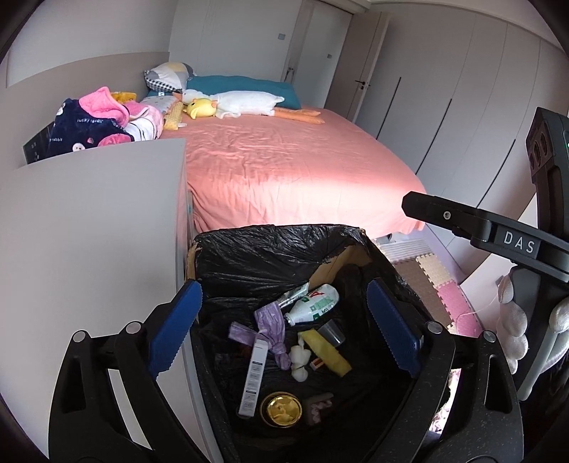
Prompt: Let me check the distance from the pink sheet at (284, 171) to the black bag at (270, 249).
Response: 63.7 centimetres

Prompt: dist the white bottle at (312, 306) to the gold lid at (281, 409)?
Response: 23.5 centimetres

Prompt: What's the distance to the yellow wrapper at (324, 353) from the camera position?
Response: 39.3 centimetres

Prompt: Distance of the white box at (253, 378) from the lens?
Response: 31.4 centimetres

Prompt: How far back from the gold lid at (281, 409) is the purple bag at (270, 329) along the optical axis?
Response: 12.1 centimetres

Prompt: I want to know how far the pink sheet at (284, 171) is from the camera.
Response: 94.7 centimetres

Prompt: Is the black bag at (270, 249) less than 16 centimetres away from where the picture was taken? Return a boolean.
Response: false

